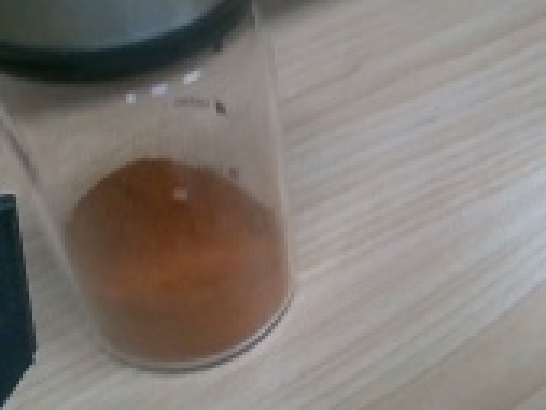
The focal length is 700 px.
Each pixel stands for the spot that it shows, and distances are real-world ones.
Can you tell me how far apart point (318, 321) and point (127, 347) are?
4.4cm

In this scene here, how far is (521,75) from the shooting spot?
23.1 centimetres

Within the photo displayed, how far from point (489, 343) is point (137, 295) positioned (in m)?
0.08

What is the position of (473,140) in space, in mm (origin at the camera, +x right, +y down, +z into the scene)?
(61, -20, 210)

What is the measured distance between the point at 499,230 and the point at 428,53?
85 millimetres

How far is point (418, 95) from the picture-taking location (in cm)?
22.7

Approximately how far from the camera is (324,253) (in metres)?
0.18

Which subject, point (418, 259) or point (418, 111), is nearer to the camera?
point (418, 259)

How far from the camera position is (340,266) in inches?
7.04

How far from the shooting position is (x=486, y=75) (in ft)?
0.76

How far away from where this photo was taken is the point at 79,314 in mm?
174

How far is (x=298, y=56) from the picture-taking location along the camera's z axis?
0.806ft

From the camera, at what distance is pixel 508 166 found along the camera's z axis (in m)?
0.20

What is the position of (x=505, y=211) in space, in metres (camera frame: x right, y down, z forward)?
(0.063, 0.002, 0.189)

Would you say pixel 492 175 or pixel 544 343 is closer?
pixel 544 343

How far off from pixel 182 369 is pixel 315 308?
1.35 inches
